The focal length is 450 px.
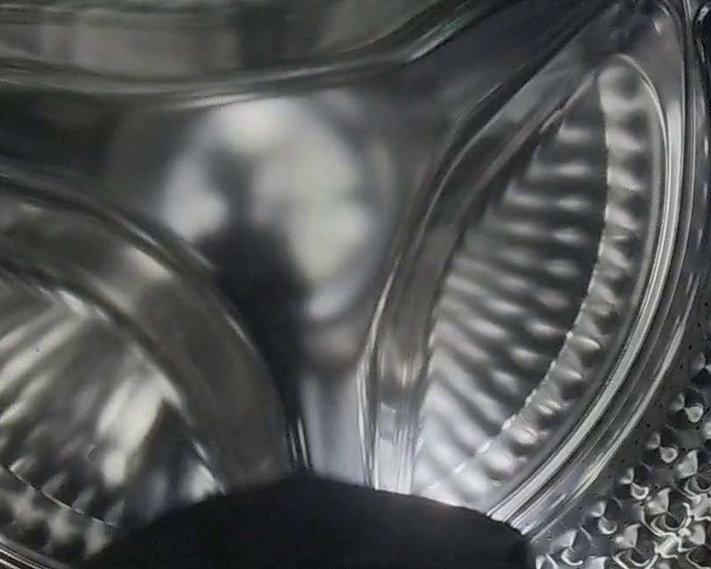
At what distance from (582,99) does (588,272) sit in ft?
0.30

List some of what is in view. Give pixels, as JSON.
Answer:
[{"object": "drum", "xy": [229, 172]}]

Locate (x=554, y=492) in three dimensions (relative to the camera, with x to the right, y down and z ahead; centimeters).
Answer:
(12.7, 12.1, 25.2)

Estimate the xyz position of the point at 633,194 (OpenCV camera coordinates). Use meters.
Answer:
(0.156, -0.057, 0.247)

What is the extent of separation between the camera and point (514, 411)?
255 mm

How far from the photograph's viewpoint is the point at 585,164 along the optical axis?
23.7 centimetres

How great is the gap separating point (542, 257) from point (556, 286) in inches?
0.80

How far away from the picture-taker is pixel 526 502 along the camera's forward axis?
25.2cm

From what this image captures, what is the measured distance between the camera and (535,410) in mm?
258

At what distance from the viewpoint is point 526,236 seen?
23.5 centimetres

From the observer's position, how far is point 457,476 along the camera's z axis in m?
0.25

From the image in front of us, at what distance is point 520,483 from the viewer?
25.4 cm

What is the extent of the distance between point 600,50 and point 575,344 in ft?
0.52

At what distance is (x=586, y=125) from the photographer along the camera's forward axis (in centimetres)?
23.0
